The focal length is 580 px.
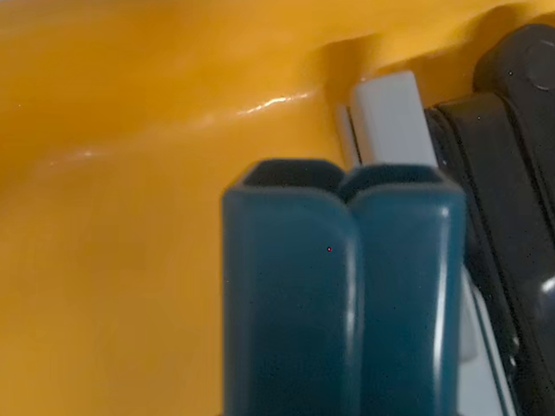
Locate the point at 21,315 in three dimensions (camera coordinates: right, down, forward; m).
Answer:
(-0.078, 0.029, 0.196)

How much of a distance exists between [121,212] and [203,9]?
0.256 ft

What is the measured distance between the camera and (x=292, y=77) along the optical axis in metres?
0.20

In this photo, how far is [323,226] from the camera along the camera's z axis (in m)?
0.07

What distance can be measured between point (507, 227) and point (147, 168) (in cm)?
11.7

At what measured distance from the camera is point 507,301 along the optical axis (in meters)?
0.17

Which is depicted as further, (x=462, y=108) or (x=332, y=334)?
(x=462, y=108)

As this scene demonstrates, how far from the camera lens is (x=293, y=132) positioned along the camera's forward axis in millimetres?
203

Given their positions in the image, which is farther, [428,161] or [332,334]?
[428,161]

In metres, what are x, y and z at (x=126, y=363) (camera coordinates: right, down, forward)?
(-0.046, 0.044, 0.197)

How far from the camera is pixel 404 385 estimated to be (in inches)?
2.94

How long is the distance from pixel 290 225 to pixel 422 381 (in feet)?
0.08

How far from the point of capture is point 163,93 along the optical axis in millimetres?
184

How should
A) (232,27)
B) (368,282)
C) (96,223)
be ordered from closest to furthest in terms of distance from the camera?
(368,282), (232,27), (96,223)

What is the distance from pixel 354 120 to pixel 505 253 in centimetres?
5.9

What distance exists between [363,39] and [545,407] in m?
0.12

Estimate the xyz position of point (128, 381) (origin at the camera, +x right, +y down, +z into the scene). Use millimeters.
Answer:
(-45, 49, 197)

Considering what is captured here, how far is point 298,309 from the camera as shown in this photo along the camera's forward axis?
72 mm

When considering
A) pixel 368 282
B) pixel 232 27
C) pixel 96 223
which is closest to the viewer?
pixel 368 282

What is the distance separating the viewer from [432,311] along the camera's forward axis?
7.3 cm

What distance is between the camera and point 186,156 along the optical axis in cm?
20.0

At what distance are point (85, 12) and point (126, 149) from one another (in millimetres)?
67
